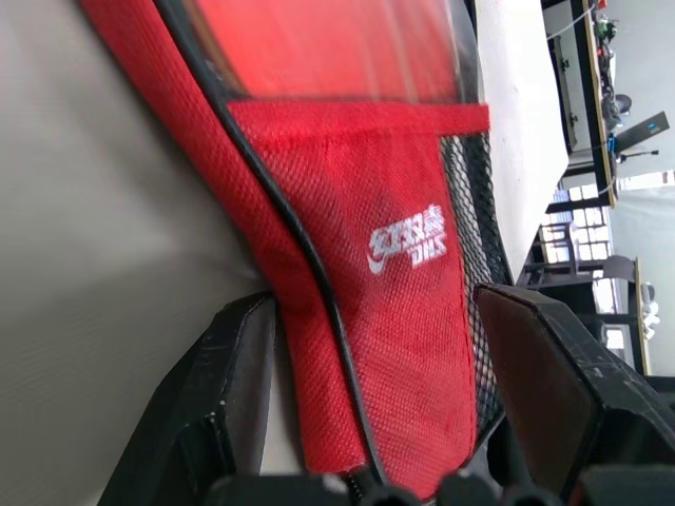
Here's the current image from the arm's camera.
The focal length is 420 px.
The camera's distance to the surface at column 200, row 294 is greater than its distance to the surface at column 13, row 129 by 24 mm.
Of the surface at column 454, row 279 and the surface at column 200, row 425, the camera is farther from the surface at column 454, row 279.
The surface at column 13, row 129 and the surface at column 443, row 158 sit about 142 mm from each other.
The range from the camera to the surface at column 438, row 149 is 166 mm.
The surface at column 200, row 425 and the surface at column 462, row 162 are 163 mm apart.
